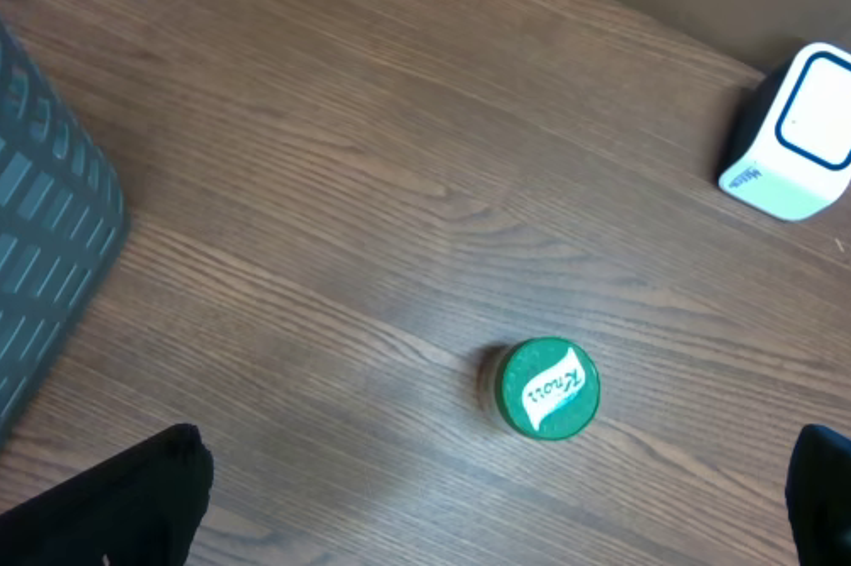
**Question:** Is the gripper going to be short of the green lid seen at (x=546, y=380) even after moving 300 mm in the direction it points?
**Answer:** No.

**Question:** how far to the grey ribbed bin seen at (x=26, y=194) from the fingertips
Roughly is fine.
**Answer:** 28 cm.

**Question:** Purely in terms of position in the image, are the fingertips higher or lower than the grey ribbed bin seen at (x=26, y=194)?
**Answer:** Lower.

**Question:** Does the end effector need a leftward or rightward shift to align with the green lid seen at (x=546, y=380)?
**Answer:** Right.

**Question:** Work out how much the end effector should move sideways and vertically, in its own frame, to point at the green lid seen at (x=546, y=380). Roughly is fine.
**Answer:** 5 cm to the right and 15 cm down.

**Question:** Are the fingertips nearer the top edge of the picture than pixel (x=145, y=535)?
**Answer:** Yes.

